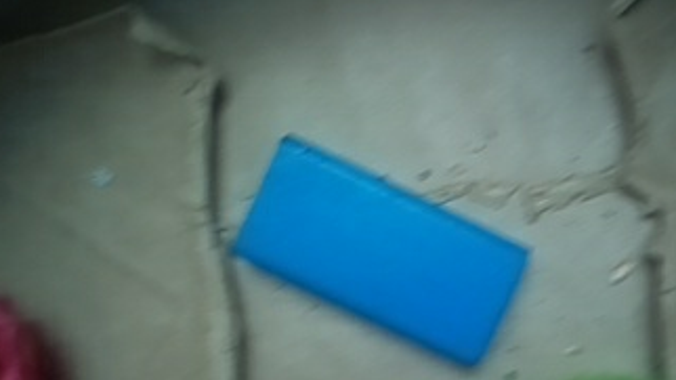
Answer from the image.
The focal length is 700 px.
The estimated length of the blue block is 2.5 inches.
